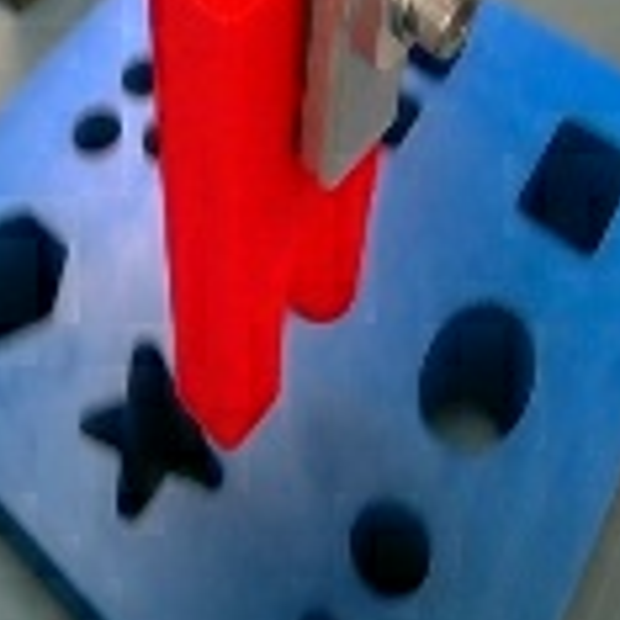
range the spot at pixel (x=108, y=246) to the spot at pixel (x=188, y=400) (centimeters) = 10
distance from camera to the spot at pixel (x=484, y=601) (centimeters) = 23
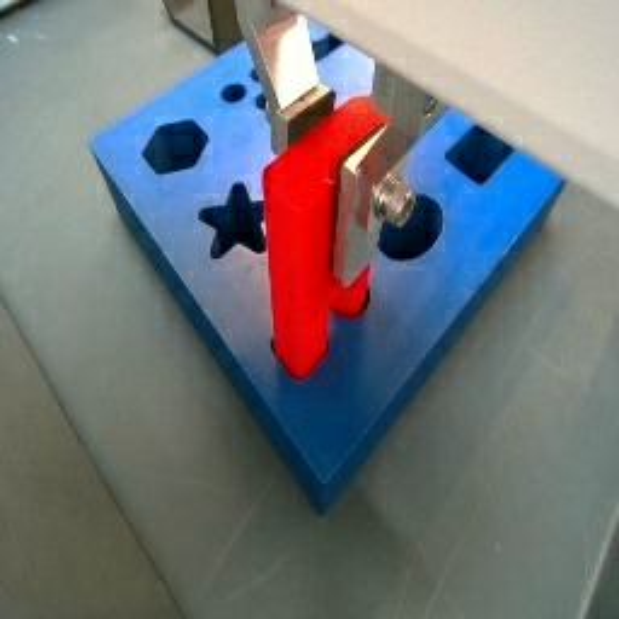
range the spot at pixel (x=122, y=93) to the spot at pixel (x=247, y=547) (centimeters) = 33
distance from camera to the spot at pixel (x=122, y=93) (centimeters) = 36
